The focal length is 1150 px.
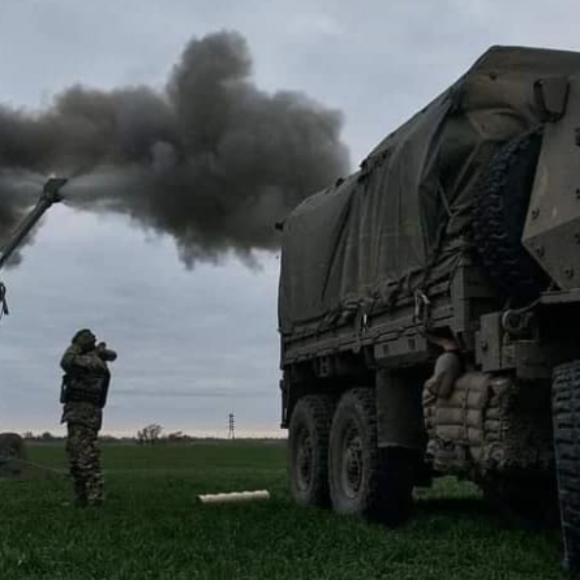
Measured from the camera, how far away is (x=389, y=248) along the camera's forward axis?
28.7 ft

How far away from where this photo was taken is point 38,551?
20.9 ft

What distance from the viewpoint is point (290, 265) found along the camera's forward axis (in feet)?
38.3

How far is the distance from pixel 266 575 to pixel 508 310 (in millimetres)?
2116

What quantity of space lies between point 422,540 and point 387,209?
2.65m

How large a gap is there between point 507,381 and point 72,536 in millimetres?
3014

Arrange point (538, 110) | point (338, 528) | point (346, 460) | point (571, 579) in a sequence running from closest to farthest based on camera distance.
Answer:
point (571, 579) → point (538, 110) → point (338, 528) → point (346, 460)

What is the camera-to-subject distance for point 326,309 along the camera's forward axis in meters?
10.4

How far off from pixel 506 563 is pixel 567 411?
1.09 m

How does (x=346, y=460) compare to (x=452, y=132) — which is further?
(x=346, y=460)

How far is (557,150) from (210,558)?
3037 millimetres

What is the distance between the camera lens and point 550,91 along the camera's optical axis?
22.2 feet

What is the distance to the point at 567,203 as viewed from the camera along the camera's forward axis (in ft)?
20.7

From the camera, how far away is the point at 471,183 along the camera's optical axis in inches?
307

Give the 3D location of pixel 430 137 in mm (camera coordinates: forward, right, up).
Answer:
(8009, 983, 1065)

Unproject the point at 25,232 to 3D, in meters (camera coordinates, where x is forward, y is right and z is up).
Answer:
(16.03, -3.71, 0.80)

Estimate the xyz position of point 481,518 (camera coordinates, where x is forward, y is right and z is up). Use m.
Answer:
(9.24, 1.54, -1.83)

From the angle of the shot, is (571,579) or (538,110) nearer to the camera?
(571,579)

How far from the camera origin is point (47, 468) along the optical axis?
59.0 ft

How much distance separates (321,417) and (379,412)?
6.56 feet

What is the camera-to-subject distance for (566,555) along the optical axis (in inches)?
226

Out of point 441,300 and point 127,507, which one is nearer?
point 441,300

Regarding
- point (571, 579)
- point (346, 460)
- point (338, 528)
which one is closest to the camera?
point (571, 579)
